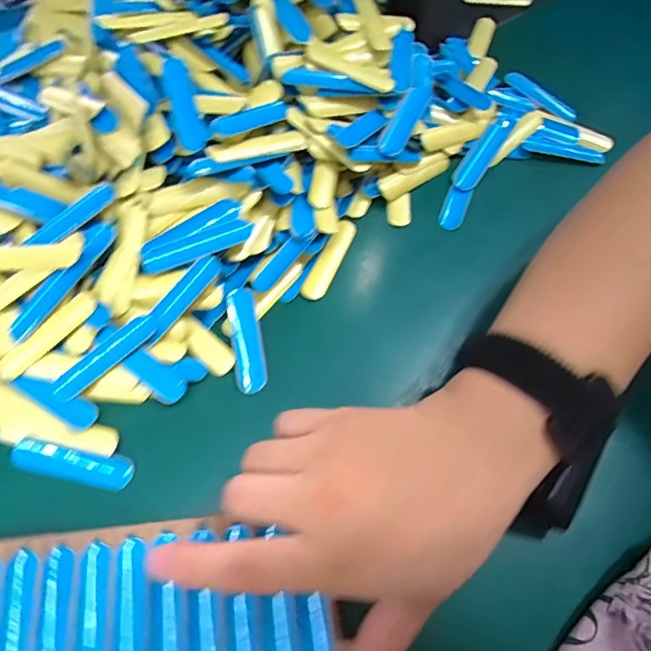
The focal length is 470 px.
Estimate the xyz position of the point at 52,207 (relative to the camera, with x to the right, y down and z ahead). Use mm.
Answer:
(-159, -69, 275)

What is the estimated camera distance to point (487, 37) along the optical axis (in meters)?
0.448

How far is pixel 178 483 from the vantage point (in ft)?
0.824

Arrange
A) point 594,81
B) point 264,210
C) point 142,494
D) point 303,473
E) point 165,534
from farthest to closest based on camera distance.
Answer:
1. point 594,81
2. point 264,210
3. point 142,494
4. point 165,534
5. point 303,473

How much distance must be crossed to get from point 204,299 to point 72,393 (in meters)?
0.085

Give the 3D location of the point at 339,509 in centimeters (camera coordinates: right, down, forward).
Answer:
(0.5, 6.8, 17.5)

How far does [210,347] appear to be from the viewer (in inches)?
10.64

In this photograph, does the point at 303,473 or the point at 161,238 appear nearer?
the point at 303,473

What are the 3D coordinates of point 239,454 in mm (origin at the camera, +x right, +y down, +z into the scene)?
(-47, 71, 259)

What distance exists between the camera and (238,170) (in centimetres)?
27.3

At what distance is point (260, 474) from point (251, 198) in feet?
0.538

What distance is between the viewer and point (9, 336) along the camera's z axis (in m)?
0.257

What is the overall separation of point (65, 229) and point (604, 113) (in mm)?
794

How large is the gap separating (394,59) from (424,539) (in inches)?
12.16

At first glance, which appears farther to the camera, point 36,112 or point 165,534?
point 36,112

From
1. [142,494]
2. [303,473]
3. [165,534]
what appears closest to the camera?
[303,473]

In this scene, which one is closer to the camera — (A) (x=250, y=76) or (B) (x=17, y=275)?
(B) (x=17, y=275)

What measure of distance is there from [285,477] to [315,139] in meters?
0.206

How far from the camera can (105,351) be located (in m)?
0.259

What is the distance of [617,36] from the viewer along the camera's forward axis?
0.595 meters

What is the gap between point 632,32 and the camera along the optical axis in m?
0.595

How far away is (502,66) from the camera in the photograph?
0.635 meters

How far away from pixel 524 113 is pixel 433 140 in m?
0.095
